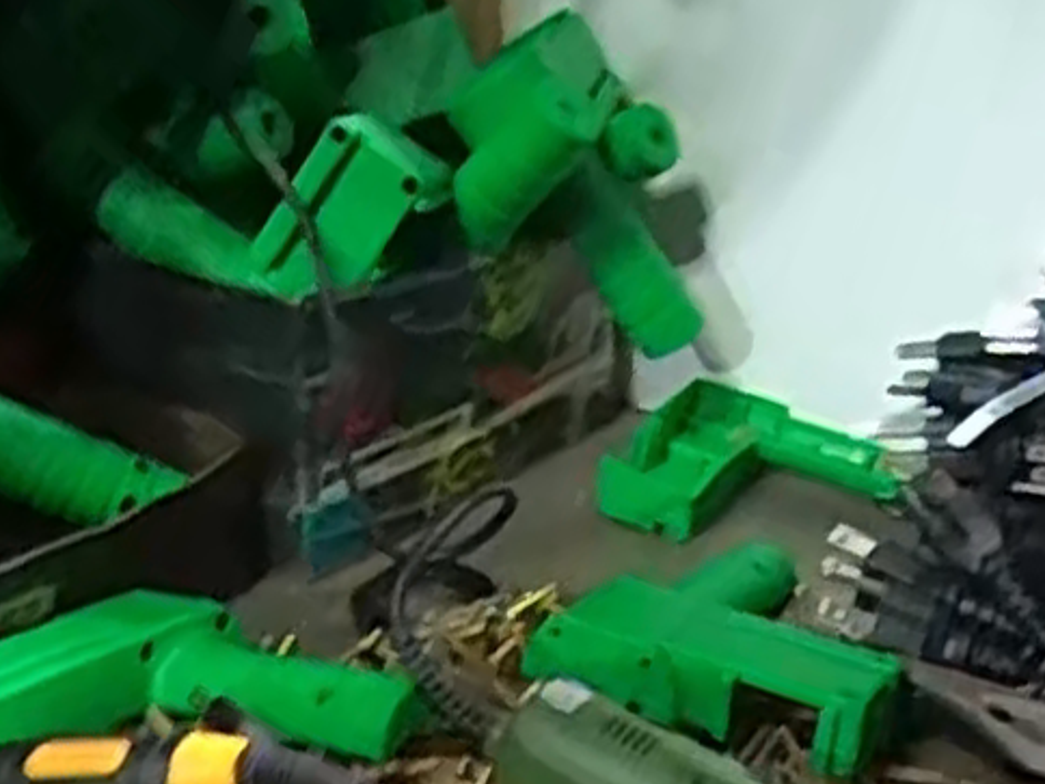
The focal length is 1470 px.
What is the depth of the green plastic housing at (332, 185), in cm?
58.3
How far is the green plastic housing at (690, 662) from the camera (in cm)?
50.0
